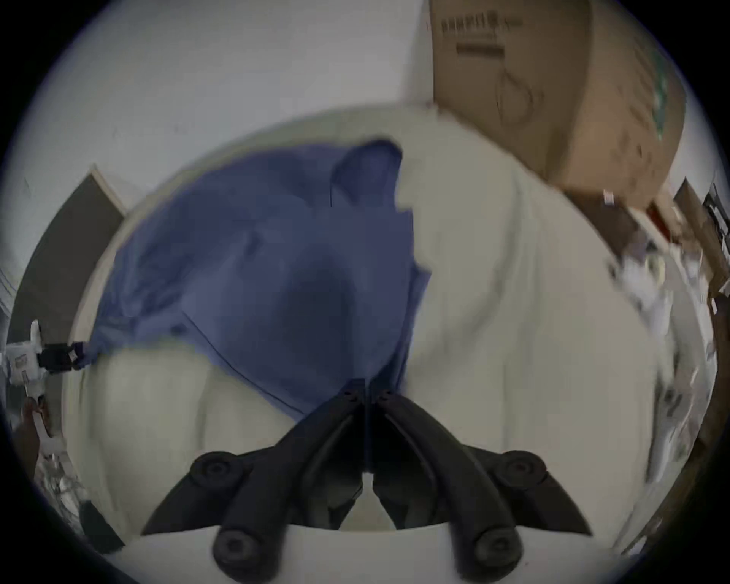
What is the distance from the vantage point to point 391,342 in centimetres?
11.9

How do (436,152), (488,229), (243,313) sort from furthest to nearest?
(436,152) > (488,229) > (243,313)

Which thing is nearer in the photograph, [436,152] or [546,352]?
[546,352]

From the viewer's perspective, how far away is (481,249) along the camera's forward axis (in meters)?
0.15

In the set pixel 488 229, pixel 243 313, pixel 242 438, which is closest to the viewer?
pixel 242 438

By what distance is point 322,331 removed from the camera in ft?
0.42

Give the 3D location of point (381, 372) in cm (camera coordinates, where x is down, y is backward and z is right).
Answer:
(4.4, -11.2, 0.9)

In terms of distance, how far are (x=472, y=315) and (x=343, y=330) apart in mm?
82

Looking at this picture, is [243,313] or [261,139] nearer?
[243,313]

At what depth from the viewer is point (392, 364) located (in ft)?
0.38

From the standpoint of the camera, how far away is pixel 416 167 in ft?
0.73

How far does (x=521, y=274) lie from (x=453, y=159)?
0.601ft

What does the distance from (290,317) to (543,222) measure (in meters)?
0.25

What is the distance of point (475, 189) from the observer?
0.20m

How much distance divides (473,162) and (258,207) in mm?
262

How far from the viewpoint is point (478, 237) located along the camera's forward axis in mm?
161

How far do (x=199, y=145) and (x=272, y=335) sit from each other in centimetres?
83.2

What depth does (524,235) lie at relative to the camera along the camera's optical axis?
0.16 meters

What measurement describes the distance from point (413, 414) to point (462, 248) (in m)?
0.13

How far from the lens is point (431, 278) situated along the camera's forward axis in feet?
0.48

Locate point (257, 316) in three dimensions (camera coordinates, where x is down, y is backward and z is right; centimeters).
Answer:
(1.7, -13.5, -7.4)

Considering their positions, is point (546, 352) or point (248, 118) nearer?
point (546, 352)

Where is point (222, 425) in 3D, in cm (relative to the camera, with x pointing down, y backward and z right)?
(8.9, -10.6, -9.6)
